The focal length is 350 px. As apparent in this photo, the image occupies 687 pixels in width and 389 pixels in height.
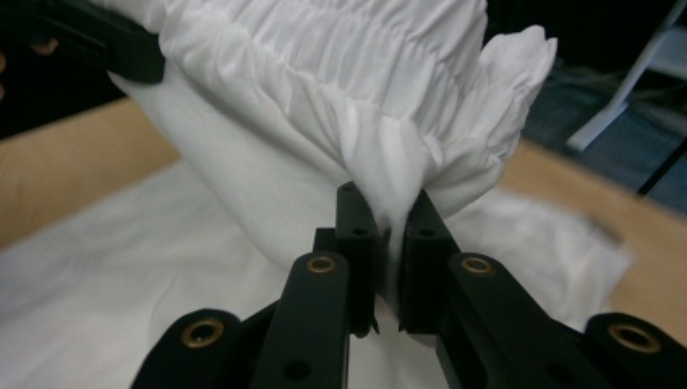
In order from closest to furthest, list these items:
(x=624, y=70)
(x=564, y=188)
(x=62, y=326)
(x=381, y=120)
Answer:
(x=381, y=120) < (x=62, y=326) < (x=564, y=188) < (x=624, y=70)

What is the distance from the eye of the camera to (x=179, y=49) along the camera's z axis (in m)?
0.122

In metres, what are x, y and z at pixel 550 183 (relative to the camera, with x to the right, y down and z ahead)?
(0.233, -0.011, 0.395)

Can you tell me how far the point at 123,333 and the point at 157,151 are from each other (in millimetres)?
227

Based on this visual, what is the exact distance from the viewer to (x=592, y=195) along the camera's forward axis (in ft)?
1.261

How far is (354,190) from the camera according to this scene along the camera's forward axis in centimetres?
9.8

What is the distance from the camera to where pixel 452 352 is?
0.072 meters

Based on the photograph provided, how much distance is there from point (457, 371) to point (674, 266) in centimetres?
38.0

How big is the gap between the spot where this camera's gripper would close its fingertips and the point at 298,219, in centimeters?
2.7

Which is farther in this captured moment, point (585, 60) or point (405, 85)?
point (585, 60)

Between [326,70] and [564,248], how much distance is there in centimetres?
33.0

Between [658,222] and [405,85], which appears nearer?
[405,85]

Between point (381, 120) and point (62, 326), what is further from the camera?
point (62, 326)

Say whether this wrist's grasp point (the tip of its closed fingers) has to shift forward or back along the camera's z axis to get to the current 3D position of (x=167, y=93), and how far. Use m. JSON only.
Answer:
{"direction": "forward", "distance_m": 0.036}

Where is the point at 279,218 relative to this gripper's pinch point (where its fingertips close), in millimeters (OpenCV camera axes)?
(-32, 2, 15)

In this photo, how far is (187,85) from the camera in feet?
0.467

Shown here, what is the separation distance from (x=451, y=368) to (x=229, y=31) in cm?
11.0

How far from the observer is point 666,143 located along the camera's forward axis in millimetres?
1480

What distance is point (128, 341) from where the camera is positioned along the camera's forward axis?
0.259 metres

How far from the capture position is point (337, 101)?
9.8cm

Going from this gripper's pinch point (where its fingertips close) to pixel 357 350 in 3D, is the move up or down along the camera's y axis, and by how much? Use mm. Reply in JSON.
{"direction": "down", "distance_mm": 108}

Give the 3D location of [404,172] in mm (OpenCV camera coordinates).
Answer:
(16, -5, 90)

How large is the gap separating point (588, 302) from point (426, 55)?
0.302 m

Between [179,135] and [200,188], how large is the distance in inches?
9.53

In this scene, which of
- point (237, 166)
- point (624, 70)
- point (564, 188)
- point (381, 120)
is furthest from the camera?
point (624, 70)

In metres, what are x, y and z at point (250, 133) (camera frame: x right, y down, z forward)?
(-0.034, -0.022, 0.129)

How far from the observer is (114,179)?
15.20 inches
